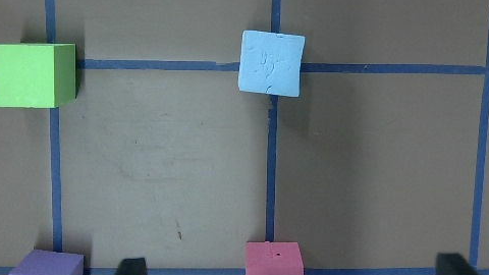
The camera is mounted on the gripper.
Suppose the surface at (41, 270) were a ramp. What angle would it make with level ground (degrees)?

87°

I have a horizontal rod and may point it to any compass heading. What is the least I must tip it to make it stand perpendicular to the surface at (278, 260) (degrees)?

5°

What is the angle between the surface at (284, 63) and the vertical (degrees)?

86°

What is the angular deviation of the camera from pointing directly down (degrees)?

17°

